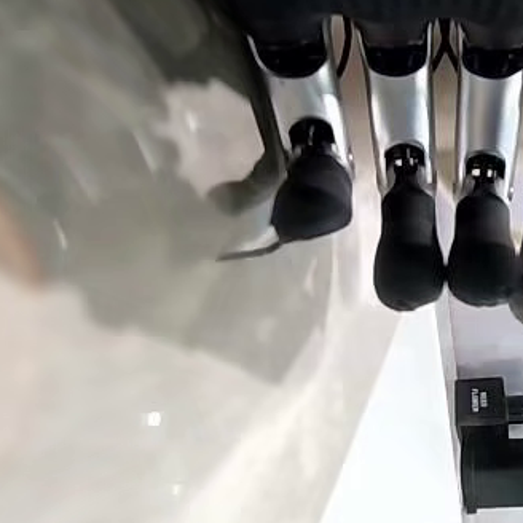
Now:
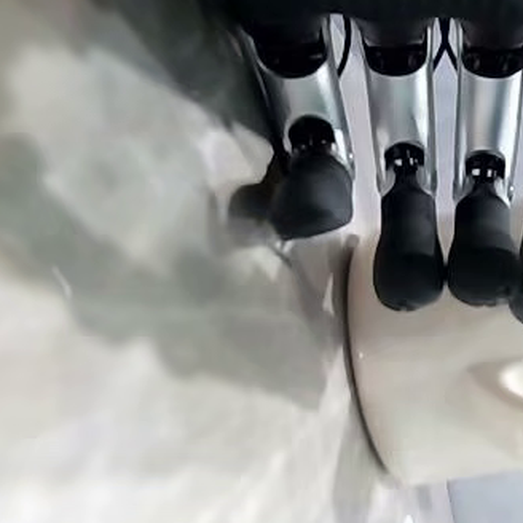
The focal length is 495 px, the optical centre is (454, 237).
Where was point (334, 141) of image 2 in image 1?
on the gripper
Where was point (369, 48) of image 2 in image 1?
on the gripper
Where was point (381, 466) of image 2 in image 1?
hidden
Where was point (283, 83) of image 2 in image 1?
on the gripper
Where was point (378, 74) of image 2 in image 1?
on the gripper
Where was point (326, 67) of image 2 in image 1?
on the gripper
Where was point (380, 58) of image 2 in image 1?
on the gripper
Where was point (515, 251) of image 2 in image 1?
on the gripper
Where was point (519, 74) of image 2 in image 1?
on the gripper
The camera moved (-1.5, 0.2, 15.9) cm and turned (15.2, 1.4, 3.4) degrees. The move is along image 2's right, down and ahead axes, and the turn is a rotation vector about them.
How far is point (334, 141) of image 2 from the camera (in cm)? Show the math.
Match in image 1: it moves with the camera, so can't triangulate
Depth by eye ≈ 12.2 cm
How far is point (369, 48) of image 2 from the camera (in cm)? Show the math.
Match in image 1: it moves with the camera, so can't triangulate
Depth by eye ≈ 11.4 cm
